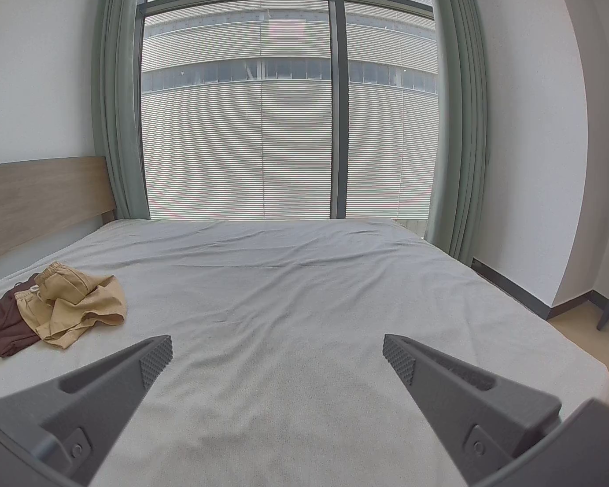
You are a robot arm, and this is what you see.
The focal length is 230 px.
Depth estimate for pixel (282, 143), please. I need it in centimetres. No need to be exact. 146 cm
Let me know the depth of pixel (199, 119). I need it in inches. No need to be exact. 52 in
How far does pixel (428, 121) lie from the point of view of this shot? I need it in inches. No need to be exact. 55 in
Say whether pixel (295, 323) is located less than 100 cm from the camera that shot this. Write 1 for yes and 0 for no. 1
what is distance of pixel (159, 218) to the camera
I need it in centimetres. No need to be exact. 149 cm
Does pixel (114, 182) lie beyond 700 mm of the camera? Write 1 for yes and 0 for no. 1
